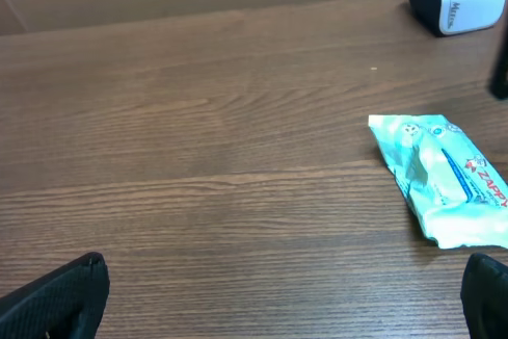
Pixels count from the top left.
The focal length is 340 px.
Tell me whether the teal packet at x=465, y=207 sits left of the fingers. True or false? false
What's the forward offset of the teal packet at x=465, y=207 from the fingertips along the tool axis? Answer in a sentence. To be level with the teal packet at x=465, y=207, the gripper must still advance 122 mm.
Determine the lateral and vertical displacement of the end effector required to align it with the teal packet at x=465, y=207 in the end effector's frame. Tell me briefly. Move 131 mm right and 64 mm down.
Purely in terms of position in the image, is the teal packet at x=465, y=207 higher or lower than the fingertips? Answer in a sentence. The teal packet at x=465, y=207 is higher in the image.
